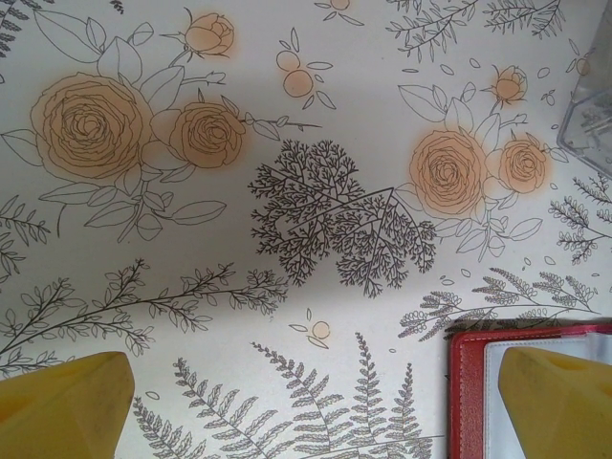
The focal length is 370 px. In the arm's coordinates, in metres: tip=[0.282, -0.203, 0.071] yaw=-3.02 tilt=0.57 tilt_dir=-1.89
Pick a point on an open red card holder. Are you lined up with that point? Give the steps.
Open red card holder: at (466, 392)
Spot straight below the gripper: (277, 324)
Gap right in the image ≈ 0.082 m
Gap up in the image ≈ -0.033 m
Image right, in the arm's axes = (cos(yaw), sin(yaw)) = (cos(-3.02), sin(-3.02)) = (-0.993, -0.121)
Image up, in the arm's axes = (-sin(yaw), cos(yaw)) = (0.121, -0.993)
Move = gap right * image right + gap up * image up = 0.082 * (-0.993, -0.121) + (-0.033) * (0.121, -0.993) = (-0.085, 0.023) m
Target = tip + move = (0.282, -0.203) + (-0.085, 0.023) = (0.197, -0.180) m
Distance to move = sqrt((-0.085)^2 + 0.023^2) = 0.088 m
Lined up (within 0.02 m)? 0.088 >= 0.02, so no
